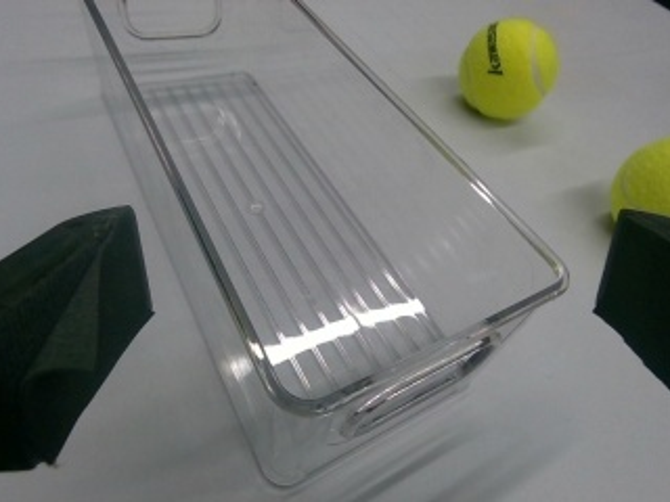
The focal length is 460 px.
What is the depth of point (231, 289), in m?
0.118
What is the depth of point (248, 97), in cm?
29.6
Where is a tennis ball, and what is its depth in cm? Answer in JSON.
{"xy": [509, 57], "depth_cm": 29.5}
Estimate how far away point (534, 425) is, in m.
0.186
